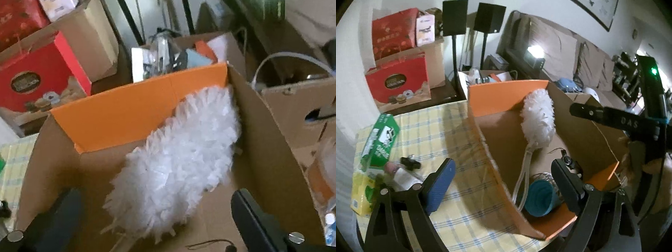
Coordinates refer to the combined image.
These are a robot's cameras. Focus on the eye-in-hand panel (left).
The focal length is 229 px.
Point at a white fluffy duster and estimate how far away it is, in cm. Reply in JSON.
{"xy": [176, 164], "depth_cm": 20.9}
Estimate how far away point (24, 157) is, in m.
0.376
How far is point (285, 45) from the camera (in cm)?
41.3
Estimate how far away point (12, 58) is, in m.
0.587
